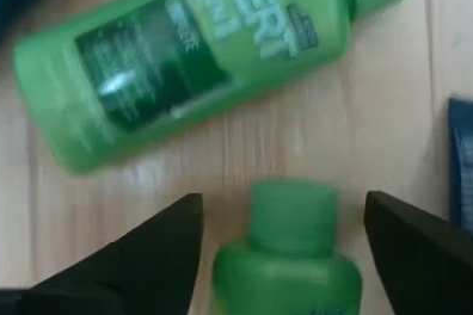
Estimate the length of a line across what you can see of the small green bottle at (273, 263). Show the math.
Actual size ≈ 3.3 cm
Endpoints: (214, 263), (355, 263)
Size in the image = 355 − 214 = 141 px
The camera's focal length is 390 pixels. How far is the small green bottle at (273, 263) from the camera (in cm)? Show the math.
Depth = focal length × actual size ÷ size in the image = 390 × 3.3 ÷ 141 = 9.1 cm
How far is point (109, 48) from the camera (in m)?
0.090
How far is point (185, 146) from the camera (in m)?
0.115
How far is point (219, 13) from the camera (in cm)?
8.9
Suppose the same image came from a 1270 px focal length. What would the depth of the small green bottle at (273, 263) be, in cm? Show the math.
Depth = focal length × actual size ÷ size in the image = 1270 × 3.3 ÷ 141 = 29.7 cm
